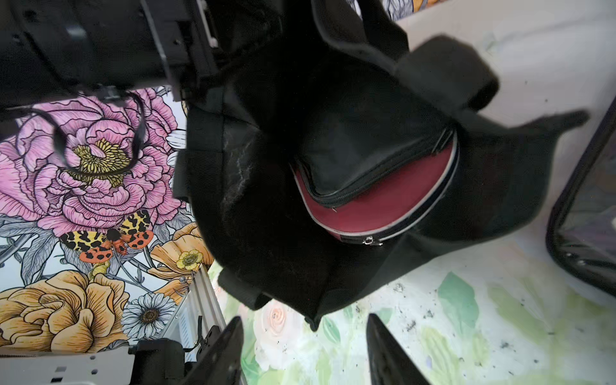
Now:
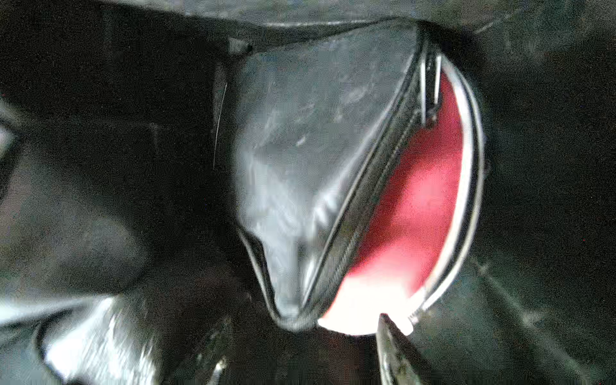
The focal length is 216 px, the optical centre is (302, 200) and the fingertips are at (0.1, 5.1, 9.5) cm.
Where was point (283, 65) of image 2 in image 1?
[383, 92]
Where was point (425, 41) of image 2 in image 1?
[450, 124]
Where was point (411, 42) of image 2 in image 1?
[444, 121]
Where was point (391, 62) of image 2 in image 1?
[434, 121]
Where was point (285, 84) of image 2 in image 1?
[378, 96]
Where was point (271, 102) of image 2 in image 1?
[365, 99]
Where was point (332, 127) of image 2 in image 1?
[395, 129]
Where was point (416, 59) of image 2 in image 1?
[444, 127]
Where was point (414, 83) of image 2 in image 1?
[438, 135]
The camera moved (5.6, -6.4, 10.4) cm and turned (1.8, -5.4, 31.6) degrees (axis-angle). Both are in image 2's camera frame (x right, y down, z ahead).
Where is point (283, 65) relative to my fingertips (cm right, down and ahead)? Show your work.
Match in image 1: (383, 92)
Lens distortion: small, but non-square pixels can throw off triangulation
Depth ≈ 14.6 cm
Right of the camera ≈ -1.3 cm
Down from the camera ≈ -8.5 cm
From the fingertips = (right, down, depth) - fingertips = (-1.3, -8.5, 14.6) - (0.1, 5.1, 9.5) = (-1.4, -13.6, 5.1) cm
If I closed now, would that point be between the fingertips? no
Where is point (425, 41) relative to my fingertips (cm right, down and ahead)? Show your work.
Match in image 1: (450, 124)
Lens distortion: small, but non-square pixels can throw off triangulation
Depth ≈ 9.1 cm
Right of the camera ≈ 5.2 cm
Down from the camera ≈ -6.3 cm
From the fingertips = (right, down, depth) - fingertips = (5.2, -6.3, 9.1) - (0.1, 5.1, 9.5) = (5.1, -11.4, -0.4) cm
If I closed now, would that point be between the fingertips? no
